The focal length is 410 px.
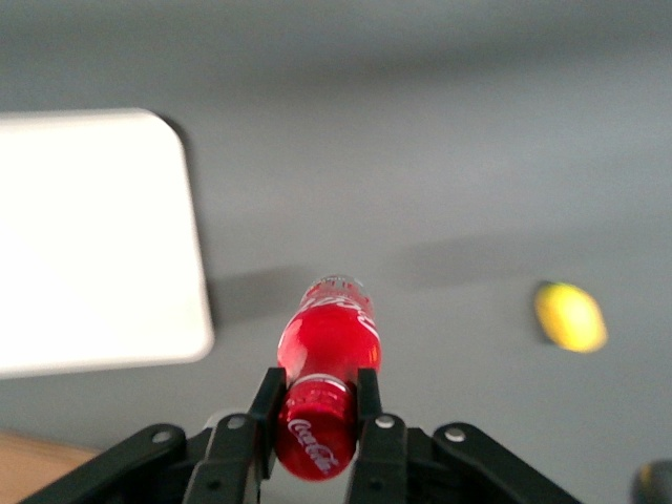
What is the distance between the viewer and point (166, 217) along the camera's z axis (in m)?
0.42

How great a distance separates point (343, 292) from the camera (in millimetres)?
229

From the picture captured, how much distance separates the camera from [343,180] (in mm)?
426

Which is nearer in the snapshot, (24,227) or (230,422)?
(230,422)

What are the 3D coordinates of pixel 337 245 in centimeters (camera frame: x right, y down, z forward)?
(-0.4, -0.8, 44.5)

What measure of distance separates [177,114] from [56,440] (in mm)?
414

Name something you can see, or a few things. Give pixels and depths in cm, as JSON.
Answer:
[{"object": "cap", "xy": [312, 441], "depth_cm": 12.4}, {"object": "bottle", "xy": [328, 336], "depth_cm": 18.1}]

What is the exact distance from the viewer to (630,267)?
481 millimetres

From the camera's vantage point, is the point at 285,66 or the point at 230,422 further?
the point at 285,66

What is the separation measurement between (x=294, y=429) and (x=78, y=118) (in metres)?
0.41

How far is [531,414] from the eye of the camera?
53.0 centimetres

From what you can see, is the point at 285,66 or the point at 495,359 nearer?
the point at 285,66

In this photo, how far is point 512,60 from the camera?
40.6cm

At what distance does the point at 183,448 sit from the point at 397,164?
1.203 ft

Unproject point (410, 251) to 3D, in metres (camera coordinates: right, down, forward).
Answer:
(0.077, -0.001, 0.454)

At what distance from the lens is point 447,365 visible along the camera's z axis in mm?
499

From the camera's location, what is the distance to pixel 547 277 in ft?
1.56

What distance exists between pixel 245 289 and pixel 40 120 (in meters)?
0.26
